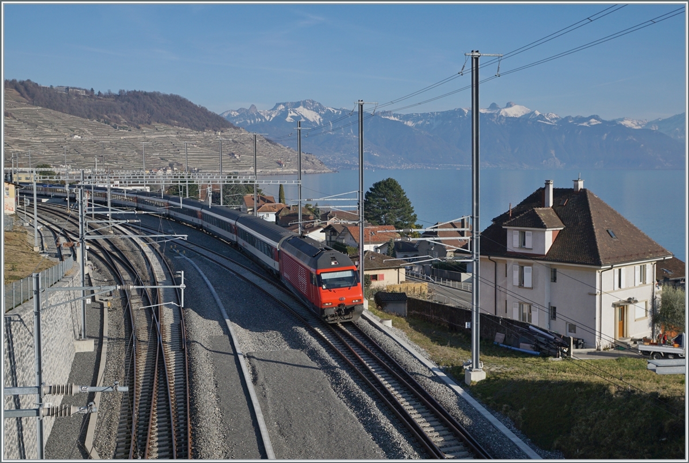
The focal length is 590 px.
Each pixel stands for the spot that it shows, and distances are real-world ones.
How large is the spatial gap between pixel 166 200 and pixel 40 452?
1916 inches

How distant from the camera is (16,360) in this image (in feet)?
46.3

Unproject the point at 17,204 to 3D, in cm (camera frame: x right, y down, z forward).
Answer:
(-3148, -257, 5650)

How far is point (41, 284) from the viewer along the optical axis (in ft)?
60.6

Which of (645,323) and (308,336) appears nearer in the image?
(308,336)

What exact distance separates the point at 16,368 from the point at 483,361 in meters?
14.0

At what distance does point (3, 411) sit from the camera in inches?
432

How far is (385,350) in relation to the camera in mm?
19922

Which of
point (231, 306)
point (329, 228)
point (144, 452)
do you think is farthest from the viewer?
point (329, 228)

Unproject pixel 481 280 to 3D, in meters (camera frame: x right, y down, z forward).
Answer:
(7.74, 2.74, 33.16)

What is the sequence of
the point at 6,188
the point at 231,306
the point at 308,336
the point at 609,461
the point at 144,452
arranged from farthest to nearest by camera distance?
1. the point at 6,188
2. the point at 231,306
3. the point at 308,336
4. the point at 144,452
5. the point at 609,461

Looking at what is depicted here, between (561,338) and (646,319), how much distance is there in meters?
8.75

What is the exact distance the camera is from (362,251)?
24984mm

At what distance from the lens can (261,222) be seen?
3622 cm

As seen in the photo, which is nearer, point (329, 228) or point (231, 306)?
point (231, 306)

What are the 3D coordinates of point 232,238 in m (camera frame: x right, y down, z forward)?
(-8.03, 0.47, 41.97)

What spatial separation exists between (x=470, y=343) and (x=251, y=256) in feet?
56.1

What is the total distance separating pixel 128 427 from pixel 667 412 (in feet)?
43.2

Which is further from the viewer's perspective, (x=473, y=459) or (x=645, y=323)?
(x=645, y=323)

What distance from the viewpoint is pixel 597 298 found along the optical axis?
27.1 meters

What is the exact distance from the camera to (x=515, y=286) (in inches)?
1204

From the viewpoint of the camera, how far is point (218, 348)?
20375mm

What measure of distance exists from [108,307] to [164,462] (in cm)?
1677
